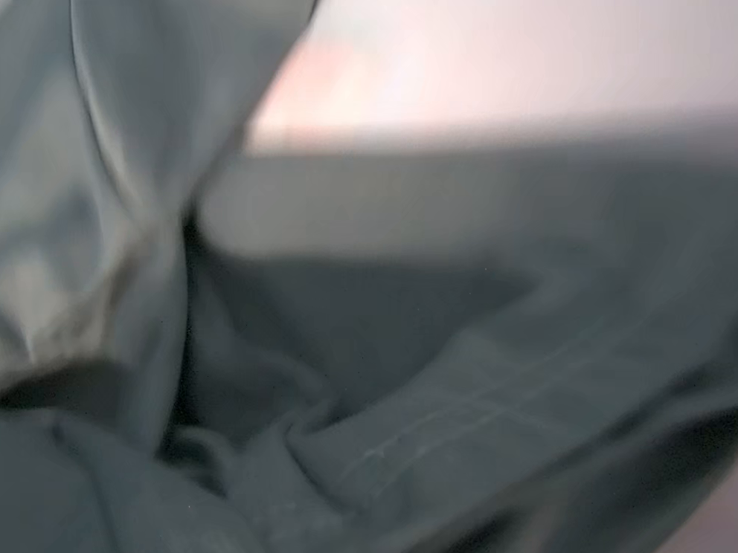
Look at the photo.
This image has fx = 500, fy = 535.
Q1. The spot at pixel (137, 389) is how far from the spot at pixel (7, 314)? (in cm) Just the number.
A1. 4.7

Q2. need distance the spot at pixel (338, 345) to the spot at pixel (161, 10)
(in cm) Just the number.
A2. 12.3

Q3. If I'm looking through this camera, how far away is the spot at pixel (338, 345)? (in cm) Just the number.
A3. 15.7

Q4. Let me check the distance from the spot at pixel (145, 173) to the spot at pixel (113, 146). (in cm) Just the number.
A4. 1.3

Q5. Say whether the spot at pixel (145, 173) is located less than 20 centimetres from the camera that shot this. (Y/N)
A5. Y.

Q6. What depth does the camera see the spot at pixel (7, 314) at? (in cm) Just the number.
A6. 14.1

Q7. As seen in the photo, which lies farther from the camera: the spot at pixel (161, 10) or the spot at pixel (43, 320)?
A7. spot at pixel (161, 10)

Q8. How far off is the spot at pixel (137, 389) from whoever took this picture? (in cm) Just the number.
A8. 15.7

